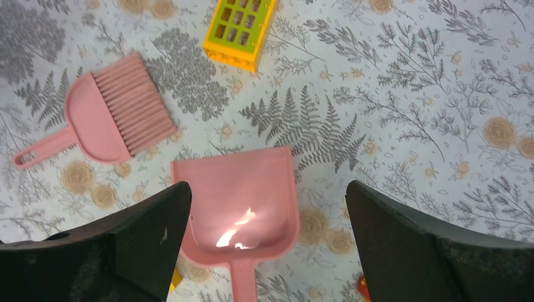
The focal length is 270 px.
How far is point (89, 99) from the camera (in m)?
0.34
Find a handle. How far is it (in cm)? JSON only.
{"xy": [60, 141], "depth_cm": 33.6}
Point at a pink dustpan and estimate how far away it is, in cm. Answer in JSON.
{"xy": [244, 226], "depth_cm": 32.8}
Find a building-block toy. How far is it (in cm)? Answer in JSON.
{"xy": [242, 20], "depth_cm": 31.5}
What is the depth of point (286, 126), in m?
0.34
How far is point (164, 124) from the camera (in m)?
0.34
